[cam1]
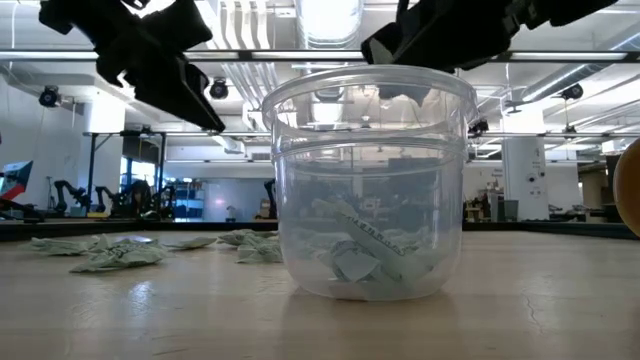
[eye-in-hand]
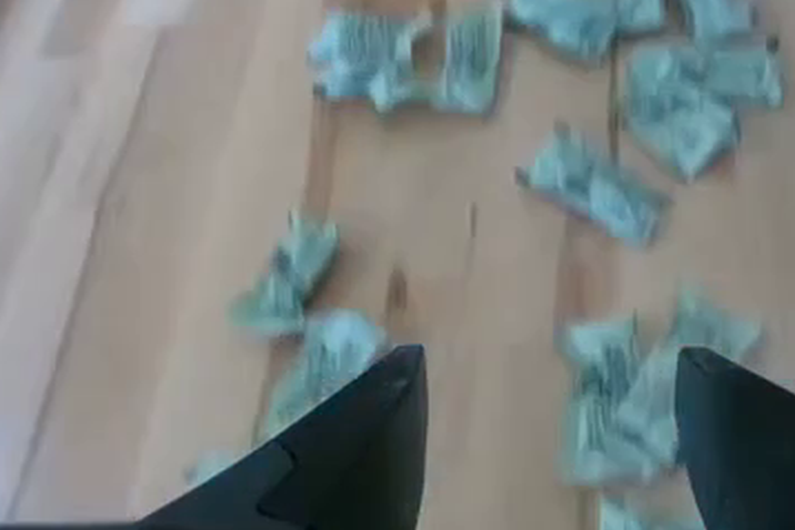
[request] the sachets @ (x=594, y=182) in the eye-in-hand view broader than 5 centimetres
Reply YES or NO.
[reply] NO
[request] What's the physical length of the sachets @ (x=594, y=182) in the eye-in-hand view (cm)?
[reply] I'd put the sachets @ (x=594, y=182) in the eye-in-hand view at 5.3 centimetres.
